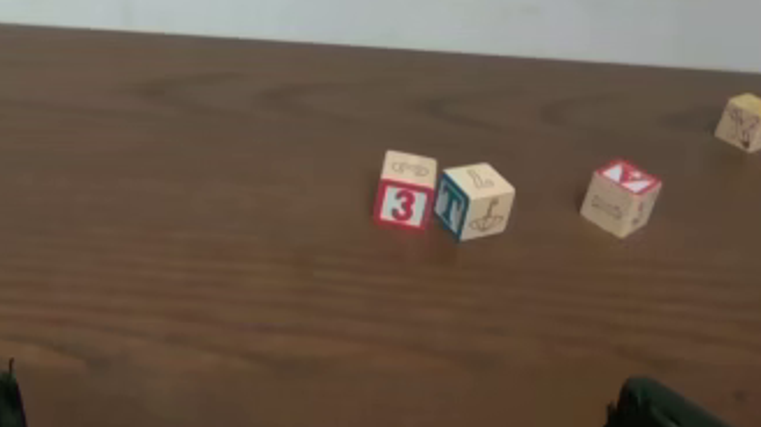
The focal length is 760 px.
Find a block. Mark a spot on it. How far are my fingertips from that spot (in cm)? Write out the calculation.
Where the fingertips would meet: at (311, 414), depth ≈ 9.5 cm
Block: at (476, 193), depth ≈ 40.0 cm
Forward = object depth - fingertip depth = 40.0 - 9.5 = 30.5 cm
Right of the fingertips ≈ 8.5 cm
Down from the fingertips ≈ -0.9 cm
Distance = √(forward² + right² + down²) = √(30.5² + 8.5² + (-0.9)²) = 31.7 cm
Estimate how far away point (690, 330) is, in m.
0.371
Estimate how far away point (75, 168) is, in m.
0.431
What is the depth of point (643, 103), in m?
0.592
